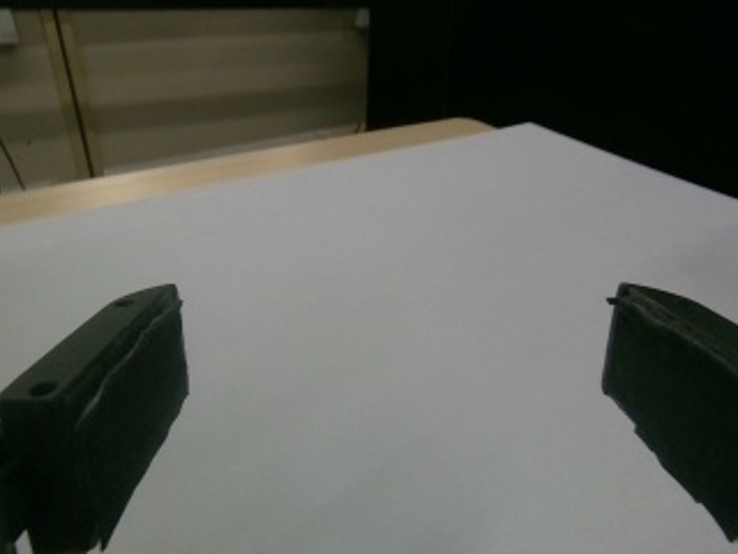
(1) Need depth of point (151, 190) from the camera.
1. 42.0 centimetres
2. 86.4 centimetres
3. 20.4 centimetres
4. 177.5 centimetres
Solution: 1.
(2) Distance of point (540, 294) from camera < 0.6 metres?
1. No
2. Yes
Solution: 2.
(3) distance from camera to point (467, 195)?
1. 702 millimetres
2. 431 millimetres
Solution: 2.
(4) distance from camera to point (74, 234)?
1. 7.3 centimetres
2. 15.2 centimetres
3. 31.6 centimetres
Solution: 3.
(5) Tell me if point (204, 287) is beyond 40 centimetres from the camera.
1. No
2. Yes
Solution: 1.
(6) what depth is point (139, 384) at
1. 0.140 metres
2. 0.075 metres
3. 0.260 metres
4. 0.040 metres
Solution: 2.
